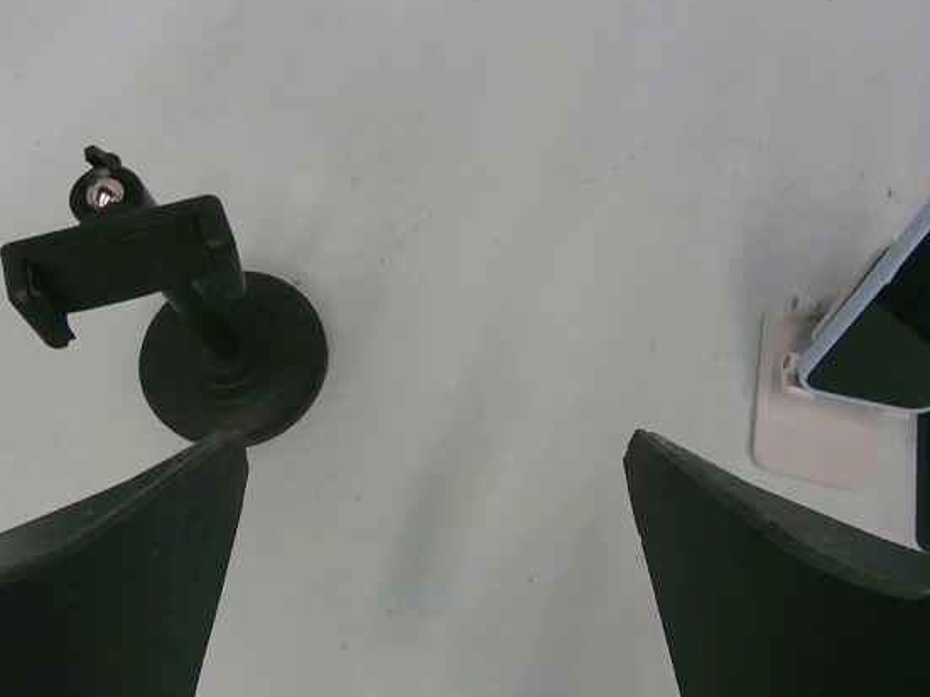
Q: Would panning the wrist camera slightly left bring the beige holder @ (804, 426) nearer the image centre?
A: No.
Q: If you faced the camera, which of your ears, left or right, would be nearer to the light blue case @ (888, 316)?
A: Left.
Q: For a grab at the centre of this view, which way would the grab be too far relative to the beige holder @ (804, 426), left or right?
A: Left.
